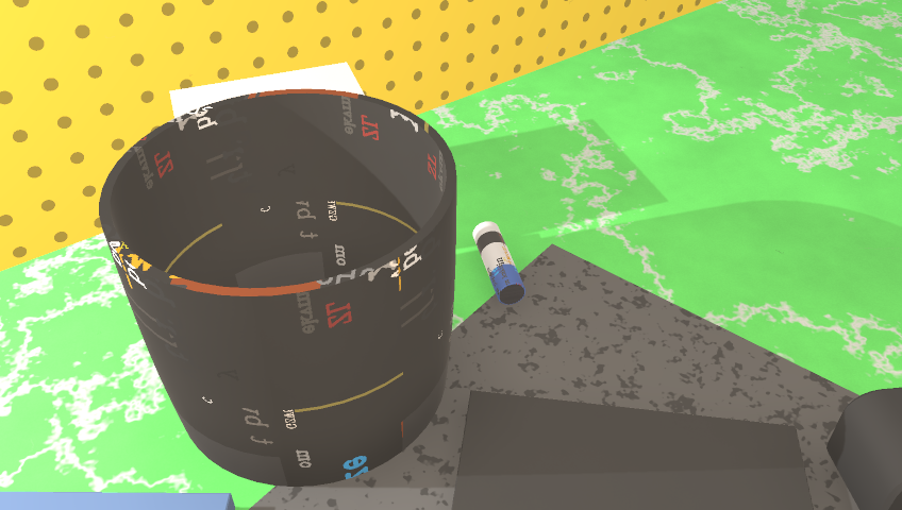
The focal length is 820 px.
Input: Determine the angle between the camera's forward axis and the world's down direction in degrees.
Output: 49°.
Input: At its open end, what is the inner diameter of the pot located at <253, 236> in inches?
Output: 4.7 inches.
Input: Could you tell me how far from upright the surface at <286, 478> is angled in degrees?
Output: 5°.
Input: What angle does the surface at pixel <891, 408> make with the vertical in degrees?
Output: 82°.
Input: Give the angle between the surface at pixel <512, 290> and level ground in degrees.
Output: 89°.
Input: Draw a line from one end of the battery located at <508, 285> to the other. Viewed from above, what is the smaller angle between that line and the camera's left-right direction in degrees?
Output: 77°.
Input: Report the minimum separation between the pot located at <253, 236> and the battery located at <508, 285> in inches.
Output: 1.3 inches.
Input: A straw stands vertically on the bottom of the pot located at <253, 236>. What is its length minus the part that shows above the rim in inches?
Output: 4.2 inches.
